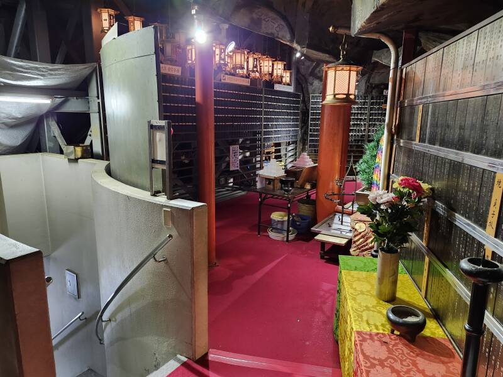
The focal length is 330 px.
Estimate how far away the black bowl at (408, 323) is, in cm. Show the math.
Edge pixels: (387, 319), (426, 319)
Physical size ~ 25.3 cm
Size in pixels = 426 - 387 = 39 px
Depth = focal length * physical size / size in pixels = 330 * 25.3 / 39 = 214.1 cm
